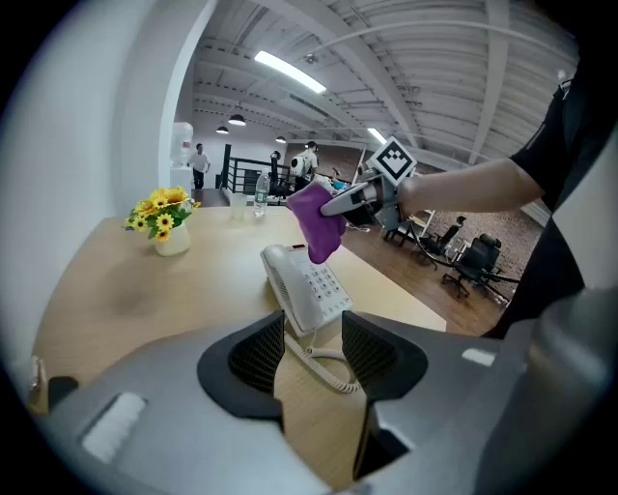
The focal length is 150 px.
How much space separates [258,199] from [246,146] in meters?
5.914

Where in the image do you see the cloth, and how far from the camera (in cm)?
(316, 223), 25.7 cm

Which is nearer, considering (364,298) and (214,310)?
(214,310)

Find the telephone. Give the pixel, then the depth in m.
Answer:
(307,287), 0.285 m

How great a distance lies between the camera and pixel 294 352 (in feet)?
0.721

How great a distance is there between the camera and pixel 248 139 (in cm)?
475.0

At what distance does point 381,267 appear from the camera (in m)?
2.241

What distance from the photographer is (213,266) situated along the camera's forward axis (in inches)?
13.46

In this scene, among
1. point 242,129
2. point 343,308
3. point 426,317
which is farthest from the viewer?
point 242,129

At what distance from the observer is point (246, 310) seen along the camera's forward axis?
0.876ft

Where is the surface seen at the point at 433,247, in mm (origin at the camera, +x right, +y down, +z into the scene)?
(2726, 81, 2693)

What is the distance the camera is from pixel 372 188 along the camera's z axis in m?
0.223

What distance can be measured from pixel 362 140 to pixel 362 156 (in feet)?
2.050

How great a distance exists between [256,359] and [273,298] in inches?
10.48

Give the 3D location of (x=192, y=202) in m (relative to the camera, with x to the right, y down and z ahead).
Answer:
(-0.335, -0.116, 0.339)

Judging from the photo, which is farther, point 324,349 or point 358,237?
point 358,237

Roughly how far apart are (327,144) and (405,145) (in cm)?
298.8

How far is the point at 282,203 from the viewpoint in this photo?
3475 mm

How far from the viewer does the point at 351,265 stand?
0.521m
